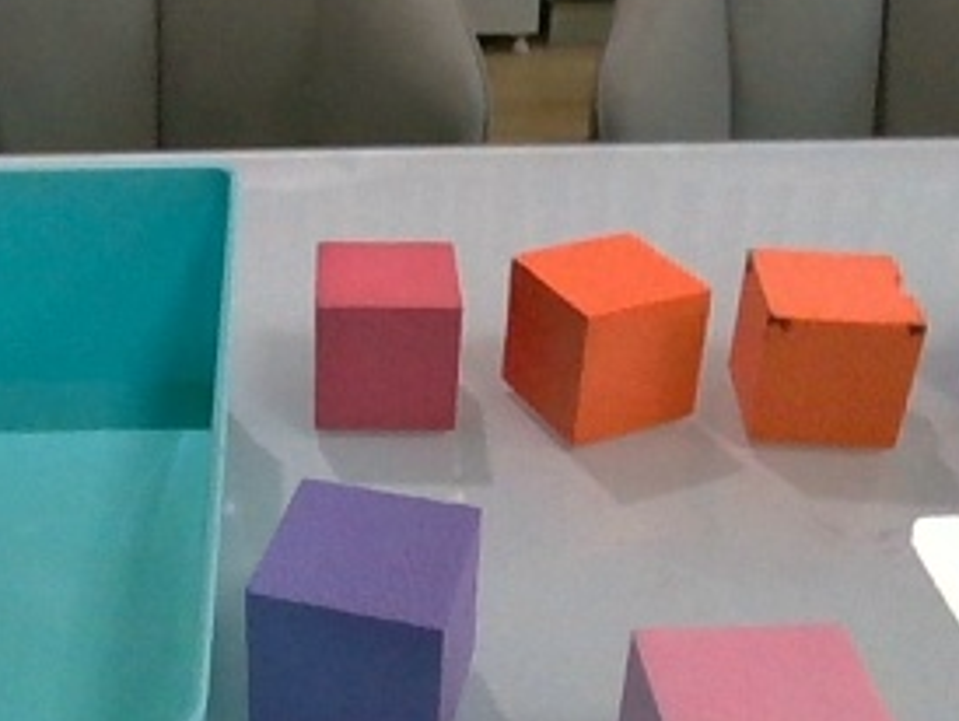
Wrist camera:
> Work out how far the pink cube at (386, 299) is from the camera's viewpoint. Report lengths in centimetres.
55.6 cm
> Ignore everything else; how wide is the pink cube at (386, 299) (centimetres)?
5.7 cm
